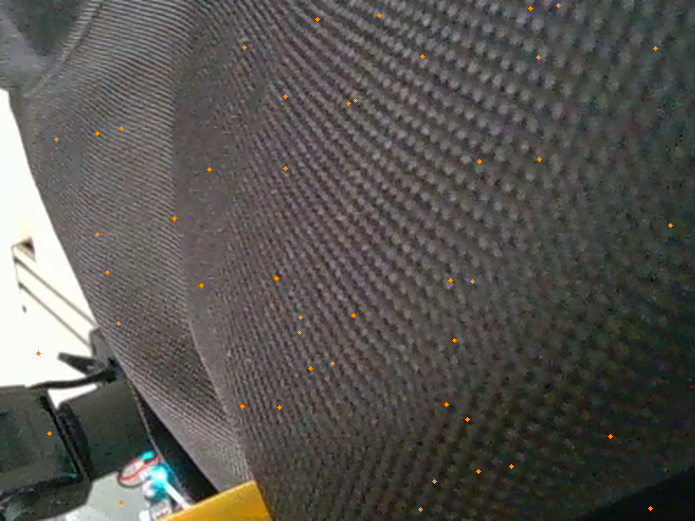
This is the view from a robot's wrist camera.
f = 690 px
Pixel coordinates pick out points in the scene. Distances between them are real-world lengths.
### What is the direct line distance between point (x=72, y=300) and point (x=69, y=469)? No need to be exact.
21 centimeters.

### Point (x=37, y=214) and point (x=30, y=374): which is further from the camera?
Point (x=30, y=374).

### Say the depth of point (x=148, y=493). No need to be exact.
53 centimeters.

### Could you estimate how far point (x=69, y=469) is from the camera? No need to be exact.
44 centimeters.

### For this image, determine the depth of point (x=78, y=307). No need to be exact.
60 centimeters.

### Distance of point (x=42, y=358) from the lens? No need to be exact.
74 centimeters.

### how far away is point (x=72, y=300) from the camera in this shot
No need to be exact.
61 centimeters.

